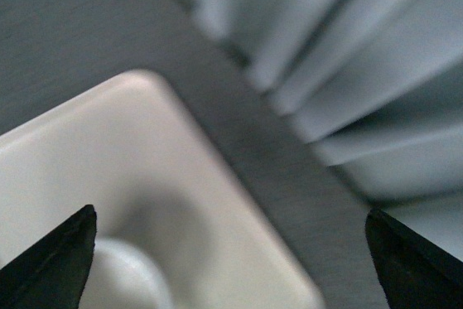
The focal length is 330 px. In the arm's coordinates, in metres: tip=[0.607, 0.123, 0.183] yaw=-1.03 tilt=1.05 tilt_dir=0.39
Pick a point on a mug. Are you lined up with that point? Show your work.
Mug: pixel (134, 287)
Where the gripper would land, going straight down: (151, 284)
Offset right in the picture ≈ -0.013 m
Offset up in the picture ≈ -0.003 m
Picture right, in the arm's axes = (cos(yaw), sin(yaw)) = (cos(-1.03), sin(-1.03)) = (0.515, -0.857)
Picture up, in the arm's axes = (-sin(yaw), cos(yaw)) = (0.857, 0.515)
Move = offset right × picture right + offset up × picture up = -0.013 × (0.515, -0.857) + (-0.003) × (0.857, 0.515) = (-0.009, 0.010) m
Target = tip + move = (0.607, 0.123) + (-0.009, 0.010) = (0.598, 0.133) m
Distance to move = √((-0.009)² + 0.010²) = 0.013 m
Lined up (within 0.02 m)? 0.013 < 0.02, so yes
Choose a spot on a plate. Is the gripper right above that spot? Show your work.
Plate: pixel (104, 155)
Where the gripper would land, going straight down: (151, 284)
Offset right in the picture ≈ -0.053 m
Offset up in the picture ≈ 0.109 m
Picture right, in the arm's axes = (cos(yaw), sin(yaw)) = (cos(-1.03), sin(-1.03)) = (0.515, -0.857)
Picture up, in the arm's axes = (-sin(yaw), cos(yaw)) = (0.857, 0.515)
Move = offset right × picture right + offset up × picture up = -0.053 × (0.515, -0.857) + 0.109 × (0.857, 0.515) = (0.066, 0.102) m
Target = tip + move = (0.607, 0.123) + (0.066, 0.102) = (0.673, 0.225) m
Distance to move = √(0.066² + 0.102²) = 0.121 m
Lined up (within 0.02 m)? 0.121 ≥ 0.02, so no
